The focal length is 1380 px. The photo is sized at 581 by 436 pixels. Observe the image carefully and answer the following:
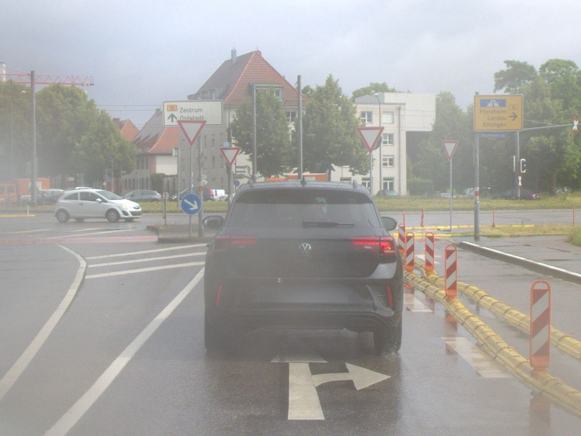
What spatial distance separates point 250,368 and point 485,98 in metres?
31.3

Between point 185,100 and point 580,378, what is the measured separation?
3246cm

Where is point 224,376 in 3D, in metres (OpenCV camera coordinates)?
(-0.55, 1.30, 11.46)

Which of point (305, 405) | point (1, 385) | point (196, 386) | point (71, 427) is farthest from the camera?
point (196, 386)

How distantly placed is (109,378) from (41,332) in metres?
4.05

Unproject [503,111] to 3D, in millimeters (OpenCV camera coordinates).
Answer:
(6504, -3237, 42038)

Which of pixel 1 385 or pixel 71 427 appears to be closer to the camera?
pixel 71 427

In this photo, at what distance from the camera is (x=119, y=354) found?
1160 cm

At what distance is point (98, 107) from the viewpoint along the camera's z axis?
4174cm

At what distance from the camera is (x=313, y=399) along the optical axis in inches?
388

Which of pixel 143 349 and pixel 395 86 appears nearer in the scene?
pixel 143 349

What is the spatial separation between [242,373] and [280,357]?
37 centimetres

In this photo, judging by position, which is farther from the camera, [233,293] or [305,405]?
[233,293]

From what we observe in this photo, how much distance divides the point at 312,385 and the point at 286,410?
1169 millimetres

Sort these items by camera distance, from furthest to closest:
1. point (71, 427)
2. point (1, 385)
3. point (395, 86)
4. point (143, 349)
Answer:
point (395, 86) → point (143, 349) → point (1, 385) → point (71, 427)

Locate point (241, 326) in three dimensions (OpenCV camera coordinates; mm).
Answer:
(-413, 898, 11576)

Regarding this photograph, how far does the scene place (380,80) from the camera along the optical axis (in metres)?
42.4

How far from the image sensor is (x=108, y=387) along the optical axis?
1037 cm

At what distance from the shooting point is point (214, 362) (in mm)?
11631

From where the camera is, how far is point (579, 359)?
41.8 feet

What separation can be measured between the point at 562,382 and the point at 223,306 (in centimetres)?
303

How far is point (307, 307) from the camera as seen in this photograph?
38.0 ft

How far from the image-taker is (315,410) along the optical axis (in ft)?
31.1
